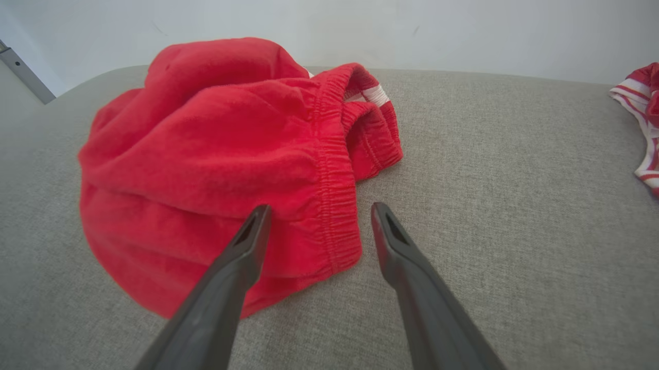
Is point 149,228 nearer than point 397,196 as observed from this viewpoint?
Yes

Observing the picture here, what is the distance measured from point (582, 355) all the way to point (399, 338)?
0.255 ft

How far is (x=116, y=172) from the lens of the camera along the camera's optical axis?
0.103 meters

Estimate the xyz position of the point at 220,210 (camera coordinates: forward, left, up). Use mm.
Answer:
(109, 47, -13)

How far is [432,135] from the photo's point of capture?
19.9cm

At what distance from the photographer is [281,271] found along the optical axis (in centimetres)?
11.6

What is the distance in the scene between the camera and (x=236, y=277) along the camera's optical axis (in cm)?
7.3

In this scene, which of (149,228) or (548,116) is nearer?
(149,228)

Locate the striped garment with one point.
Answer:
(653,145)

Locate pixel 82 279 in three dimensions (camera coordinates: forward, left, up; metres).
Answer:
(0.153, 0.158, -0.063)

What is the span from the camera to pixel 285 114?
12.5cm

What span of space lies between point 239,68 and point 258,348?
140mm

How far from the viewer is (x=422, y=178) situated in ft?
0.560

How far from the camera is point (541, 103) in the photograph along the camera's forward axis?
0.737 ft

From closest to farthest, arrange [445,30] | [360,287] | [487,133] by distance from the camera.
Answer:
[360,287], [487,133], [445,30]

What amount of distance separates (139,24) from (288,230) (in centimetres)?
70.8

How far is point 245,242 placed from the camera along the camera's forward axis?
0.276ft

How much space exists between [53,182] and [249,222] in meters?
0.251
